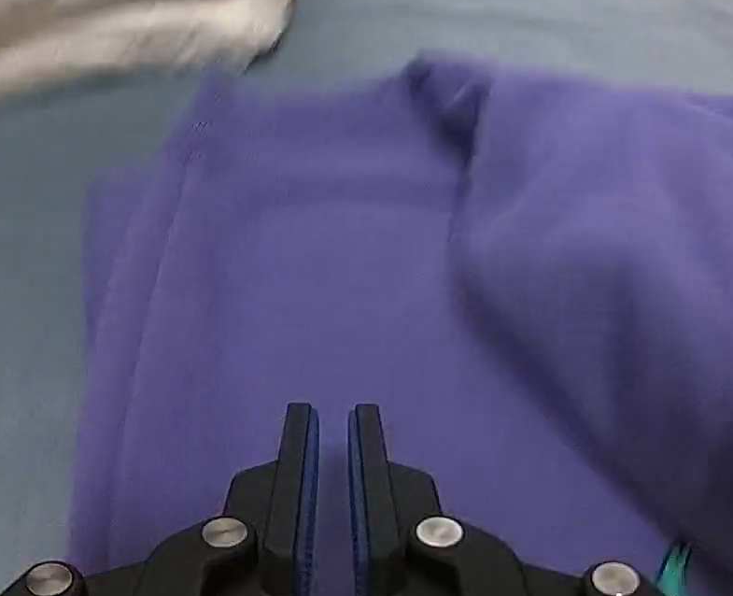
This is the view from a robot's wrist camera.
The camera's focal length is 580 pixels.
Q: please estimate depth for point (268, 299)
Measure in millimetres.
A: ~195 millimetres.
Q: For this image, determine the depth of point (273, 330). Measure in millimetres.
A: ~189 millimetres.
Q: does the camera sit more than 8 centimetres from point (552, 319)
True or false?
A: True.
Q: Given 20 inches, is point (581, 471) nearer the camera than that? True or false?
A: True.
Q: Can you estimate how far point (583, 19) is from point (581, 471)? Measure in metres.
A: ~0.342 metres.
